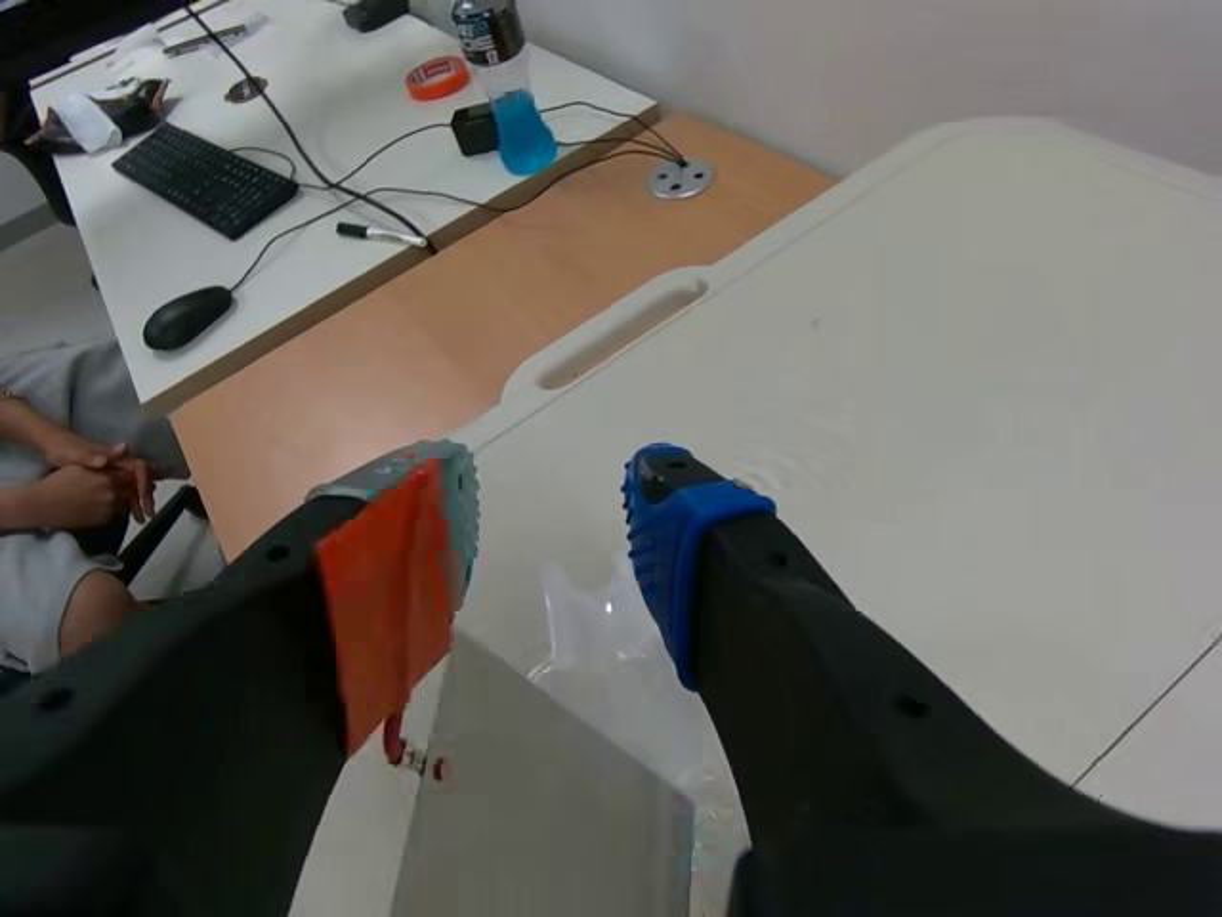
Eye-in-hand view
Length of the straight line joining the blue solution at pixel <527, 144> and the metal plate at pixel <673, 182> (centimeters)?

18.4 cm.

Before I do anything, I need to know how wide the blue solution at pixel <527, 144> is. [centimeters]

5.6 cm.

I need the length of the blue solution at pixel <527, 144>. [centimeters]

9.1 cm.

